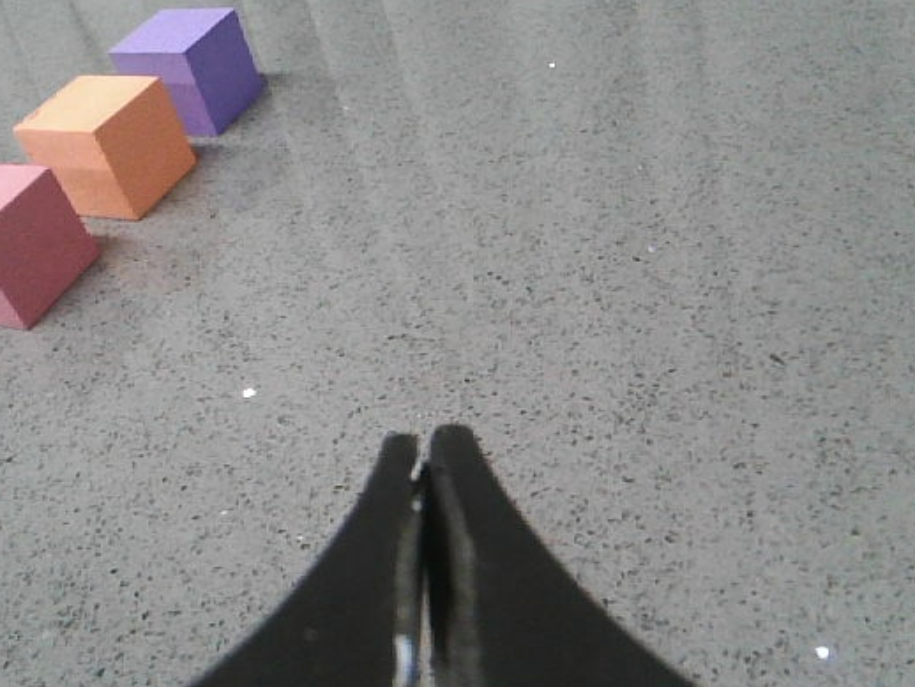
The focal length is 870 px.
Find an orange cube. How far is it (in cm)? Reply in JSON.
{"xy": [106, 133], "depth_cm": 47.1}
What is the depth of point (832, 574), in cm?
26.3
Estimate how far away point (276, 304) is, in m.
0.41
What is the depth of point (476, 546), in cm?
8.4
